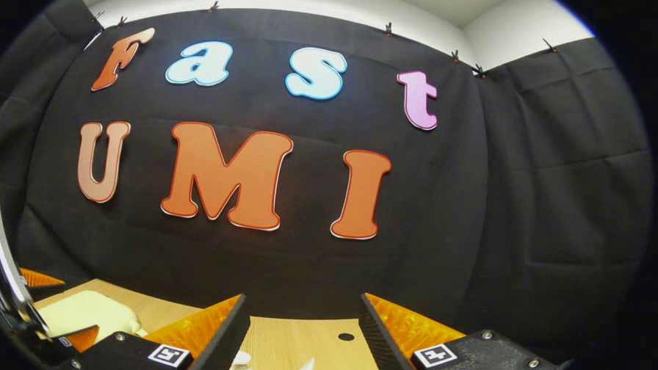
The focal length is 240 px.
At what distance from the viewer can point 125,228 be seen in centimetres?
52.2

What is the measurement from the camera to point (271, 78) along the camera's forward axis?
655 mm

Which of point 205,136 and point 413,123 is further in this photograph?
point 413,123

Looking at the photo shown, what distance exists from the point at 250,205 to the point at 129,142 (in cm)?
47.0

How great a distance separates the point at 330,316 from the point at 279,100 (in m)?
0.834

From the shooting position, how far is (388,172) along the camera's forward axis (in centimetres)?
74.6

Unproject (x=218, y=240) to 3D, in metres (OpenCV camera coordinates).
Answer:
(-0.318, 0.182, 0.609)

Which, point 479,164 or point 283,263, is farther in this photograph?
point 479,164

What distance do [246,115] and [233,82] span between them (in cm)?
14.3

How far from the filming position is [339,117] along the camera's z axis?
0.705 meters

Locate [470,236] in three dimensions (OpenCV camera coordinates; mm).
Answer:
(593, 226, 827)

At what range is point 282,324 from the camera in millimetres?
648

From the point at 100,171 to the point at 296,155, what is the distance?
2.146 ft

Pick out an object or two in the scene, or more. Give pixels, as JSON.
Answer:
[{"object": "suitcase", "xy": [84, 314]}]

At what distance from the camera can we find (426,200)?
0.789 metres

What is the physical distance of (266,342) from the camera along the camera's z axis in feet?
1.707

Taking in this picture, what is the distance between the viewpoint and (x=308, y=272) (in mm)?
681

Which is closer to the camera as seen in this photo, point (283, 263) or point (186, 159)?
point (186, 159)
